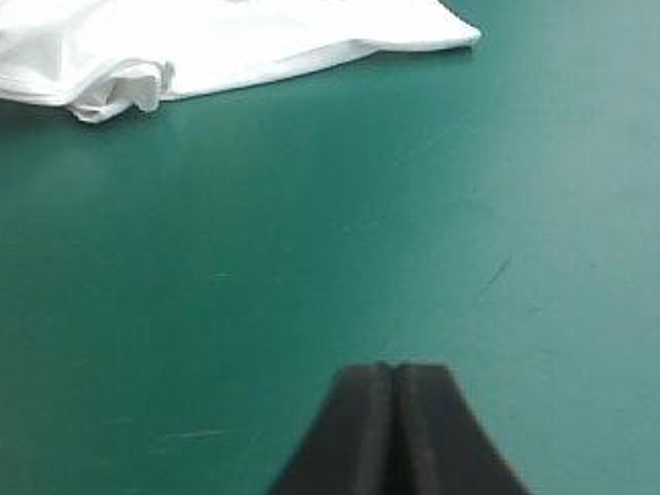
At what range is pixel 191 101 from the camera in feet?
1.638

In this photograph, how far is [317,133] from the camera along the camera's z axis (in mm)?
479

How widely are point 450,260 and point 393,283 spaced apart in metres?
0.028

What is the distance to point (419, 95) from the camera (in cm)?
50.9

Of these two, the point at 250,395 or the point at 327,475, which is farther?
the point at 250,395

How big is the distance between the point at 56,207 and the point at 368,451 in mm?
357

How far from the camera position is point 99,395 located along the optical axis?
35.3cm

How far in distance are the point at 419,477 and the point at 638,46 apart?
0.508m

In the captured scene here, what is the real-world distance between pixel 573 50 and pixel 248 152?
7.94 inches

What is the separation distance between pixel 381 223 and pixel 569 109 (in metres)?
0.136

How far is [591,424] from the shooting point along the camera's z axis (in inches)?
13.60

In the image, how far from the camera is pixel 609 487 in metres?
0.326

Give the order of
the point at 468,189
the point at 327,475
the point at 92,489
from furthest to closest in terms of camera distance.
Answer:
the point at 468,189 → the point at 92,489 → the point at 327,475

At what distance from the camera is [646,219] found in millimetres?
432

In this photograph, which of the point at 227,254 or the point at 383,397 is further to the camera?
the point at 227,254

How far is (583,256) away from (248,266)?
137mm

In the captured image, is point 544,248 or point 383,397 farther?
point 544,248

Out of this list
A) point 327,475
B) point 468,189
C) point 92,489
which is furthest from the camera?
point 468,189

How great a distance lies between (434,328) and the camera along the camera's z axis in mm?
380

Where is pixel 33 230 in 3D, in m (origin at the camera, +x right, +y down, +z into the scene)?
(-0.121, -0.008, 0.420)

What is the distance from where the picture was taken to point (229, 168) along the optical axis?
1.496 ft

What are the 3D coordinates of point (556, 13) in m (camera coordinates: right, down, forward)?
(0.134, -0.138, 0.583)

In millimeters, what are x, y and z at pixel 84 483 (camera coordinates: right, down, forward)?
(-76, 73, 326)
